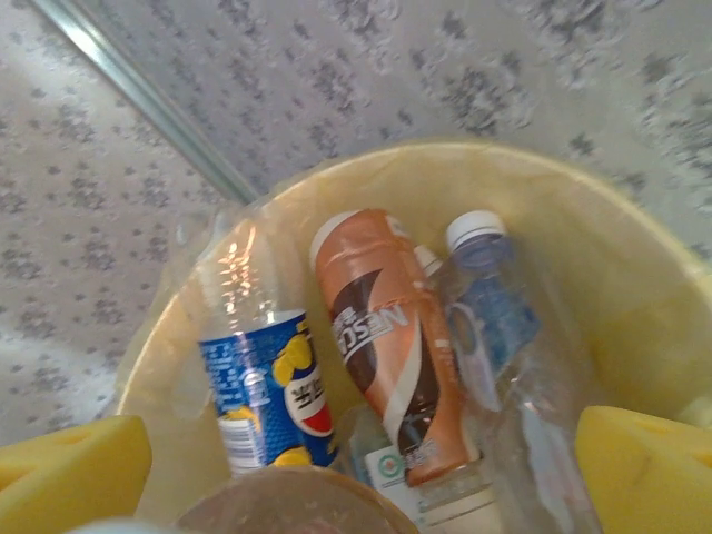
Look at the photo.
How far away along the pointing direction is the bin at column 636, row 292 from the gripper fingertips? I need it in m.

Estimated 0.085 metres.

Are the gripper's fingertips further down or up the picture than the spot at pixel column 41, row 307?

In the picture, the gripper's fingertips appear further down.

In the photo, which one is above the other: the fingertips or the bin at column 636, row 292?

The bin at column 636, row 292 appears above the fingertips in the photo.

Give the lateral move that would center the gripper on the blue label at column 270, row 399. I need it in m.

That's 0.041 metres left.

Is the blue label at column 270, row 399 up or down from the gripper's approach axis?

The gripper should go down.

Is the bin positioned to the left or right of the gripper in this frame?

My answer: right.

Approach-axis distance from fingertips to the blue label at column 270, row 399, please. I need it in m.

That'd be 0.089 metres.

